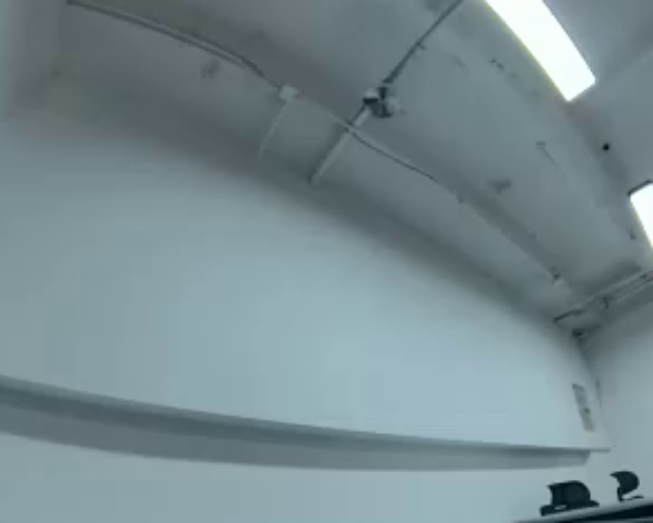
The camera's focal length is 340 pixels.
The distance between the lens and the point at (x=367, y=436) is 1.4 m.
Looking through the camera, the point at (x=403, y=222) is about 2.6 m away.
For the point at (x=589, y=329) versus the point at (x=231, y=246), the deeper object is the point at (x=589, y=329).
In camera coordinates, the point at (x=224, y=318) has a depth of 1.4 m.
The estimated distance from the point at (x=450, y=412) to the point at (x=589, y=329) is 3.3 m.
